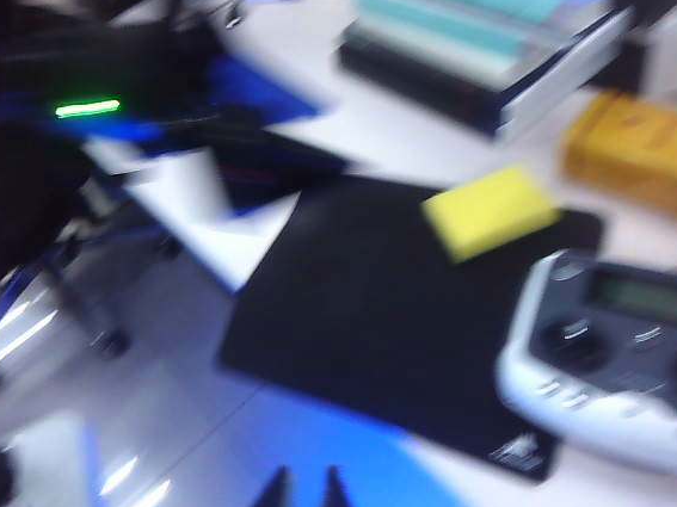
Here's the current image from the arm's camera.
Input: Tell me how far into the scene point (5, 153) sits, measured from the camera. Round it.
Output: Approximately 121 cm.
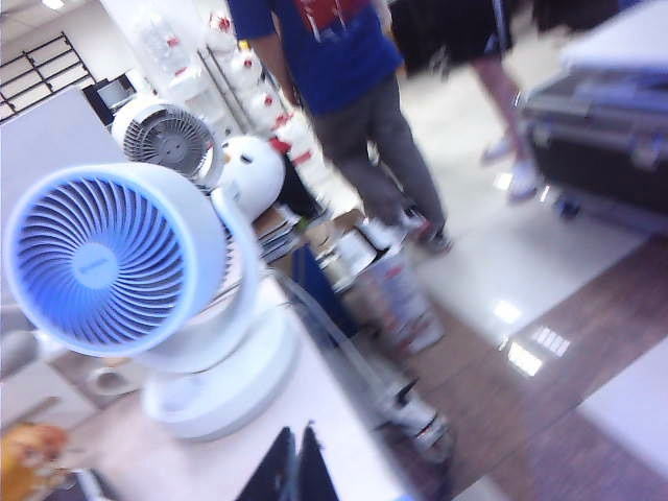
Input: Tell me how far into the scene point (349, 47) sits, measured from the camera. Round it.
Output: Approximately 145 cm.
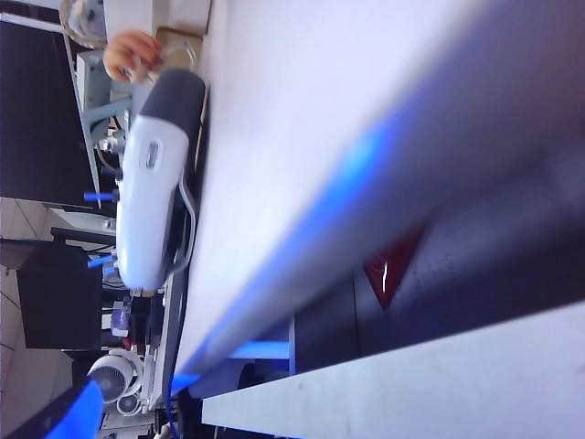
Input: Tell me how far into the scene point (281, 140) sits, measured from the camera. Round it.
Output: Approximately 9 cm.
